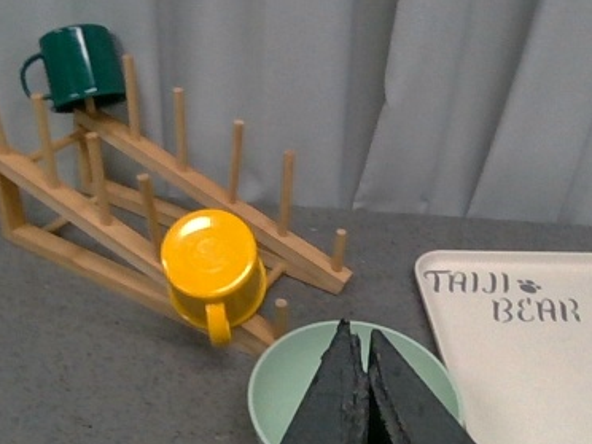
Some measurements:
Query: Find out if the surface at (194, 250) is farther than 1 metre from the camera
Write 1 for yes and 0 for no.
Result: 0
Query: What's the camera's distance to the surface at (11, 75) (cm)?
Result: 63.0
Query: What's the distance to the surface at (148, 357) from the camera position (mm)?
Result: 492
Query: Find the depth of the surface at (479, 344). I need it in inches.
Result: 20.8
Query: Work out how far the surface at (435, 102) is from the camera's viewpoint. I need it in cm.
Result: 62.0
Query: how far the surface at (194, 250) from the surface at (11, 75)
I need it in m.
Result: 0.332
